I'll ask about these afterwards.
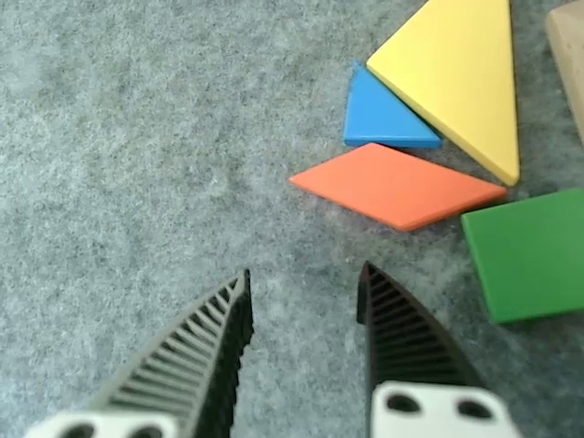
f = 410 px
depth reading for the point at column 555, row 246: 11.3 centimetres
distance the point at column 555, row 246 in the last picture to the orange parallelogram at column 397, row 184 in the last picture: 4.6 centimetres
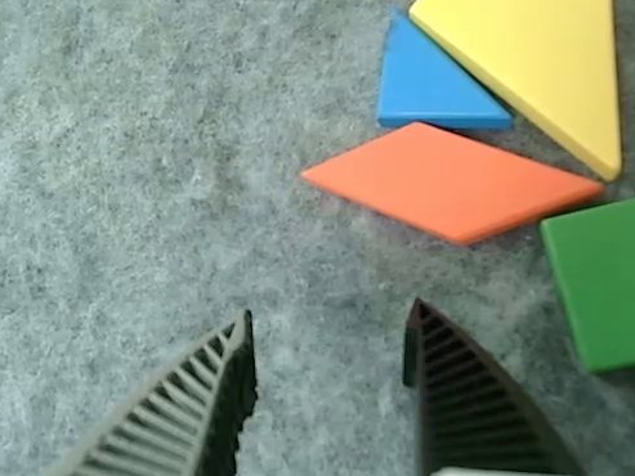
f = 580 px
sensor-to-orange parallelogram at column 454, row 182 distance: 13.6 centimetres
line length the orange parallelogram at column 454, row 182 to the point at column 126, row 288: 9.8 centimetres
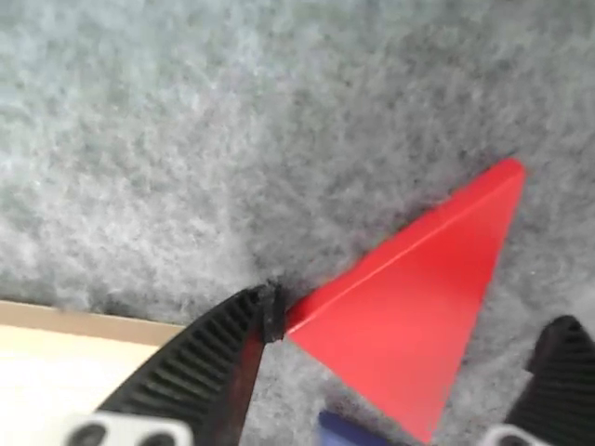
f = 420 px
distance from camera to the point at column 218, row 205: 10.8 centimetres
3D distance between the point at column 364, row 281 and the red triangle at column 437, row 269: 1.9 centimetres
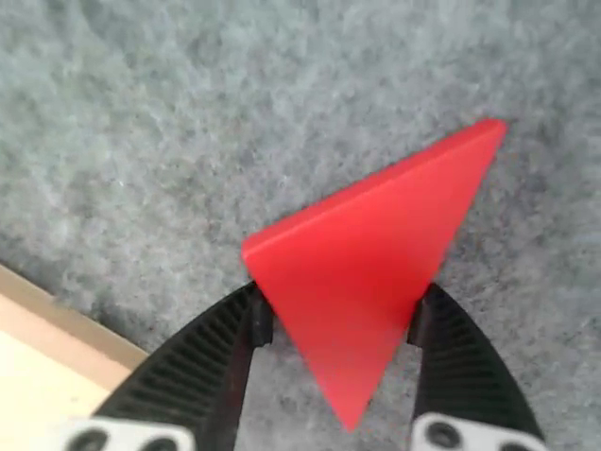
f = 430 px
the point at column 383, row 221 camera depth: 11.6 centimetres
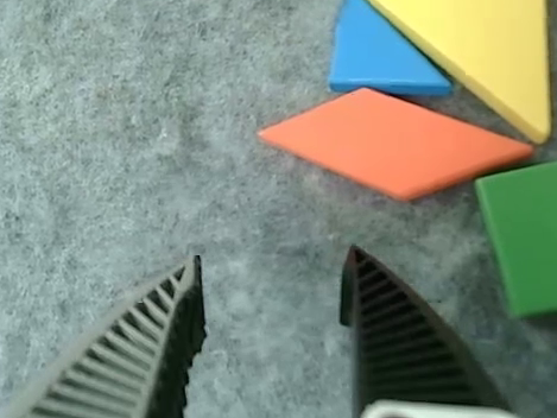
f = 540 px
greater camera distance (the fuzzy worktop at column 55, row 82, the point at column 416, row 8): the fuzzy worktop at column 55, row 82
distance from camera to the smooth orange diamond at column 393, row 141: 13.9 centimetres
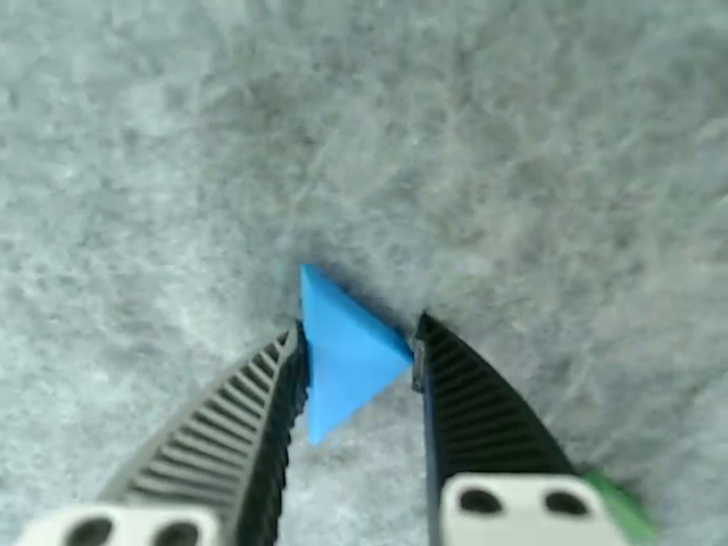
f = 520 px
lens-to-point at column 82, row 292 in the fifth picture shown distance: 17.0 centimetres
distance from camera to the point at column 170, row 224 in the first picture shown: 17.3 centimetres
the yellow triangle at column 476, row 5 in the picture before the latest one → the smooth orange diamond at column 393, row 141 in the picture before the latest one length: 4.0 centimetres
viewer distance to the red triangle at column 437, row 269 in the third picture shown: 10.8 centimetres
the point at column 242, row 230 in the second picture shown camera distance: 16.3 centimetres
